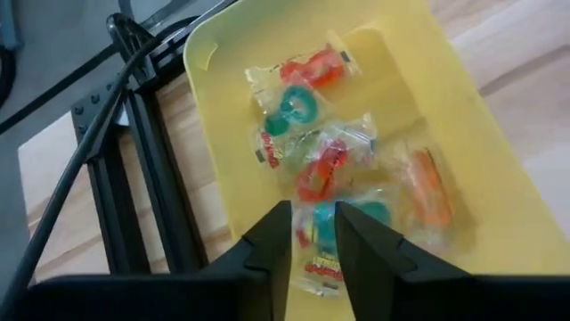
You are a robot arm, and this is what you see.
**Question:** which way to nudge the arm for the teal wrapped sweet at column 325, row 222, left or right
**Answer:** right

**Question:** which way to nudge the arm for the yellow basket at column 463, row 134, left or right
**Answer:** right

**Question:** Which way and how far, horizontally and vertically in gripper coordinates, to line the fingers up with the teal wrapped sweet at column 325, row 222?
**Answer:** right by 1 cm and down by 4 cm

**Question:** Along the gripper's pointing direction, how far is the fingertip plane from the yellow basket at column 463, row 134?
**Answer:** 7 cm

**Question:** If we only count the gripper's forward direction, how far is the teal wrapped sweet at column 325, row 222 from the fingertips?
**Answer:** 5 cm

